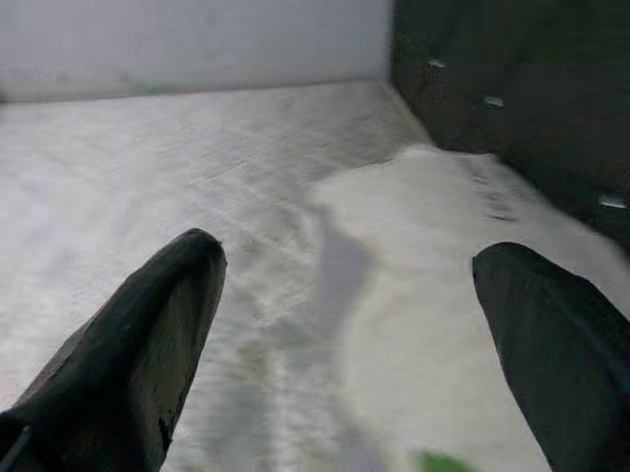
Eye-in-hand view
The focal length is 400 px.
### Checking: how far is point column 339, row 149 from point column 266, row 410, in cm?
61.6cm

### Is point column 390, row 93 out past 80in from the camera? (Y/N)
N

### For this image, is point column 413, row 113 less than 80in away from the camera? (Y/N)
Y

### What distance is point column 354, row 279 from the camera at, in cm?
42.3cm

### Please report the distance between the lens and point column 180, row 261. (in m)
0.084m

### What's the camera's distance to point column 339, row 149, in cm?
91.3cm

